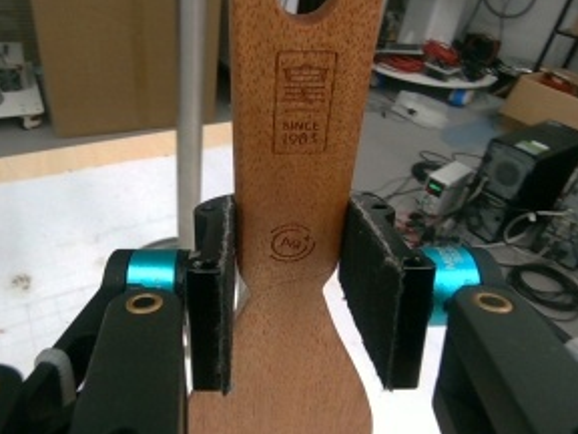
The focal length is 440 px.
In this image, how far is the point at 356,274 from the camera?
9.3 centimetres

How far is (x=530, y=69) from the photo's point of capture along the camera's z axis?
9.133ft

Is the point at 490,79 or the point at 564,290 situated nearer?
the point at 564,290

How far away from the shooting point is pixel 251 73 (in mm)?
79

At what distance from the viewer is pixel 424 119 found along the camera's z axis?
2464 mm

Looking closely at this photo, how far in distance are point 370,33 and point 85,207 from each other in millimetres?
468

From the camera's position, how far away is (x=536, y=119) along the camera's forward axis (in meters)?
2.299

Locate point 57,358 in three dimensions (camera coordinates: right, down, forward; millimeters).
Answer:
(-35, 21, 62)

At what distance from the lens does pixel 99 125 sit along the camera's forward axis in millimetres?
1848

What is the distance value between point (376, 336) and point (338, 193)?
1.16 inches

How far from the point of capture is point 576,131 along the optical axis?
5.402 feet

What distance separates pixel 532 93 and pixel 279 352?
8.529ft

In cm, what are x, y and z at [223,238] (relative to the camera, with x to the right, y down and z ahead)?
(-1.2, 0.4, 8.0)

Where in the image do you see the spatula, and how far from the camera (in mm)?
(300, 226), 94 mm

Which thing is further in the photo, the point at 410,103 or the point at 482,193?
the point at 410,103

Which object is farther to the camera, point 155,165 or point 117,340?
point 155,165

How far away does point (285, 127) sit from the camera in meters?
0.085

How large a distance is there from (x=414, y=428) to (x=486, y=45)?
121.84 inches
